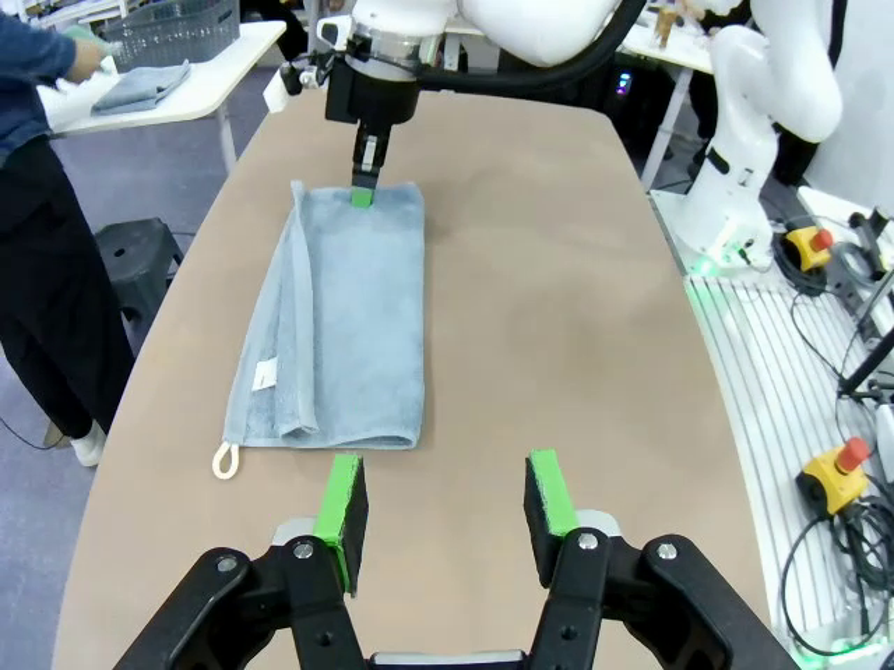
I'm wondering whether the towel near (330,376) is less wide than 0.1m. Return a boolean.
False
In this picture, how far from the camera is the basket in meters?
0.884m.
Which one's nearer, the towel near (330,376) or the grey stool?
The towel is closest.
